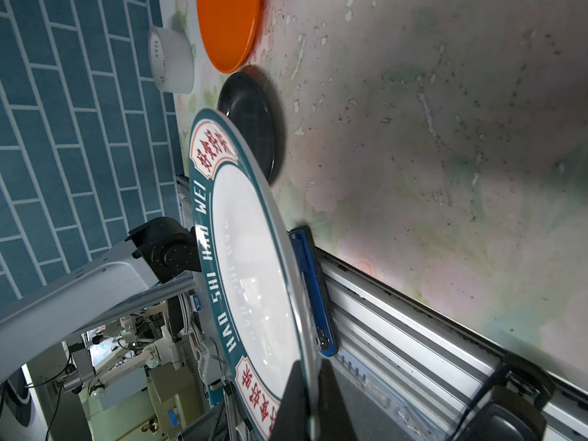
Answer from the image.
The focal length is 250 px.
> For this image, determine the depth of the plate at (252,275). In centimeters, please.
roughly 17 centimeters
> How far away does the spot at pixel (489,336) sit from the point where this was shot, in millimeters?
roughly 176 millimeters
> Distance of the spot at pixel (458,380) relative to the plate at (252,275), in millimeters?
roughly 194 millimeters
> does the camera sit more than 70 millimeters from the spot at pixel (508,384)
yes
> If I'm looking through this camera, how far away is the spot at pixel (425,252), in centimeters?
roughly 20 centimeters
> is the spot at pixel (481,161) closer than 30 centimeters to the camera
yes
